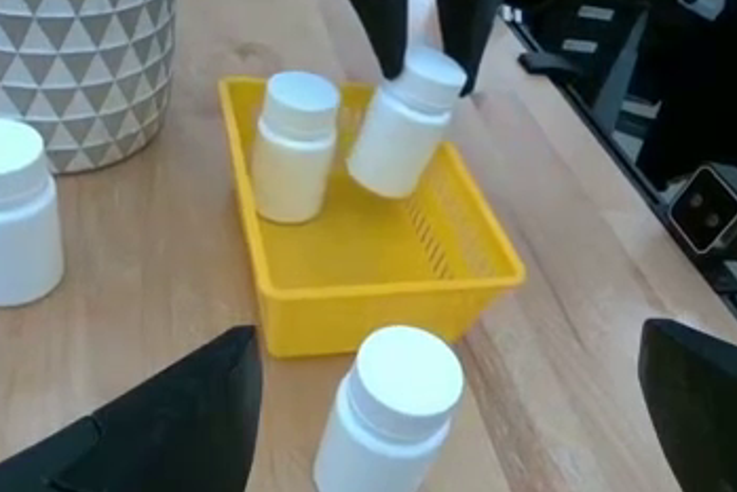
Operator: Do you know how wide the white pill bottle is in mm?
Robot: Around 39 millimeters
Operator: the depth at the pale triangle-patterned pot in mm?
Robot: Around 292 millimeters
Operator: Length of the white pill bottle in mm?
Robot: Around 76 millimeters
